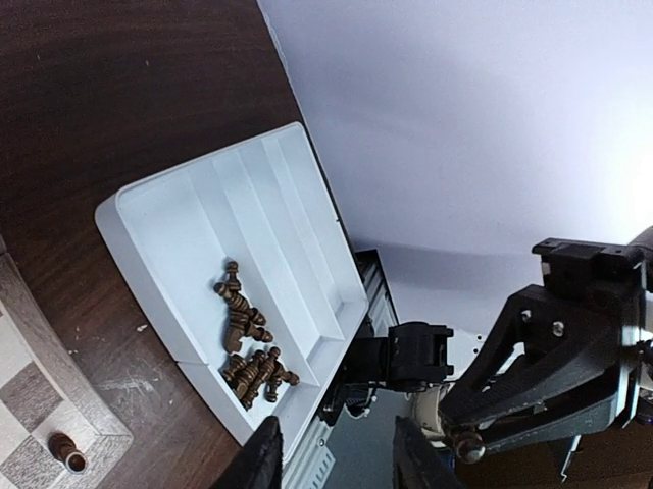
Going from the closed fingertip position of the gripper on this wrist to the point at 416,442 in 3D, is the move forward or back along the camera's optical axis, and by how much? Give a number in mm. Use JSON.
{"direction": "back", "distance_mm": 18}

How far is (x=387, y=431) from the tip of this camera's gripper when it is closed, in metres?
0.553

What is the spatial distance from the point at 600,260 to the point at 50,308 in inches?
11.98

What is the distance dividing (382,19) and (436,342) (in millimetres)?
463

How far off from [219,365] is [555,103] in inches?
21.32

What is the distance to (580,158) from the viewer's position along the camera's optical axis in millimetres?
419

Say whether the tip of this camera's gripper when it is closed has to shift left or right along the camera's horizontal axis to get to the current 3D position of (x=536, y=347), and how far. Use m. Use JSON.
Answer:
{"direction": "right", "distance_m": 0.095}

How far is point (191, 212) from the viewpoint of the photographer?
28.2 centimetres

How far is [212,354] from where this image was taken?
10.95 inches

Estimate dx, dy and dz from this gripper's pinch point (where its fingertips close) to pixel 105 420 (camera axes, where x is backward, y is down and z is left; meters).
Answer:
(-0.071, 0.050, 0.144)

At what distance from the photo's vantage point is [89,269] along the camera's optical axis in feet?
0.641

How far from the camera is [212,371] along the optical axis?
0.760 feet

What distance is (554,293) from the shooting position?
0.489 feet

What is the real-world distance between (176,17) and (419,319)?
63.6 cm

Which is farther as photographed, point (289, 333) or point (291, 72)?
point (291, 72)

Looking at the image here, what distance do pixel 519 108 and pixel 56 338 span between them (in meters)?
0.573

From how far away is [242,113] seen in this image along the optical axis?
36.5cm

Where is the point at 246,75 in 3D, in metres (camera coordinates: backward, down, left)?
(-0.379, -0.222, 0.111)

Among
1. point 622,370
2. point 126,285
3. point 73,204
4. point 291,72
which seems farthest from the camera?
point 291,72

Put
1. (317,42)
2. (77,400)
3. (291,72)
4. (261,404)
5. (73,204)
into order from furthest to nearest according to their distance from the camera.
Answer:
(291,72) → (317,42) → (261,404) → (73,204) → (77,400)

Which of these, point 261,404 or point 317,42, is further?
point 317,42

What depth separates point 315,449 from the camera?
0.380 m

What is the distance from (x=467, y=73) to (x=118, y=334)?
1.705 ft

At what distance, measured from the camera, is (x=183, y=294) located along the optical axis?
26.2cm

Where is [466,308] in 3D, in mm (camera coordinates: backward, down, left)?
(-614, 102, -248)

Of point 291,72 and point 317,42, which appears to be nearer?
point 317,42

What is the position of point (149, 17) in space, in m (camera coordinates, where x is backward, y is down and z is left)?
(-0.249, -0.233, 0.183)
